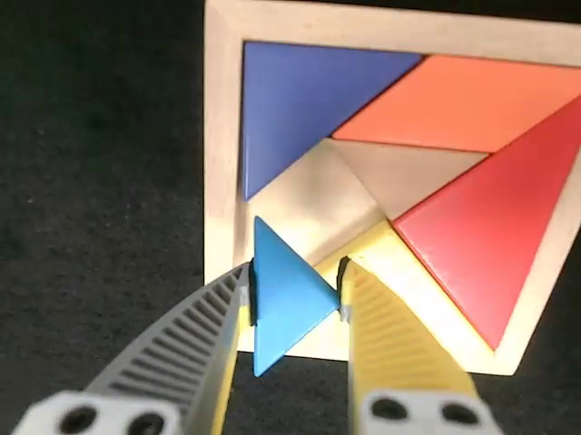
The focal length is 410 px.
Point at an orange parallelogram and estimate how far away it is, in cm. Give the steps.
Pixel: (472, 101)
Endpoints: (453, 150), (462, 57)
Size in the image = sqrt((462 - 453)^2 + (150 - 57)^2) = 93 px
Physical size: about 2.6 cm
Distance = focal length * physical size / size in the image = 410 * 2.6 / 93 = 11.5 cm
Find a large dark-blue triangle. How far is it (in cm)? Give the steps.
Pixel: (300, 101)
Endpoints: (264, 41), (334, 129)
Size in the image = sqrt((334 - 264)^2 + (129 - 41)^2) = 112 px
Physical size: about 3.2 cm
Distance = focal length * physical size / size in the image = 410 * 3.2 / 112 = 11.7 cm
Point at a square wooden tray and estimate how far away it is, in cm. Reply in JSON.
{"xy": [223, 137], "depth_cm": 12.7}
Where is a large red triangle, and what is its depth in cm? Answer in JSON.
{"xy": [489, 244], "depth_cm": 13.8}
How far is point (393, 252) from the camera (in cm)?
14.1
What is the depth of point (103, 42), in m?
0.125
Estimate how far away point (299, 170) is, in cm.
13.2
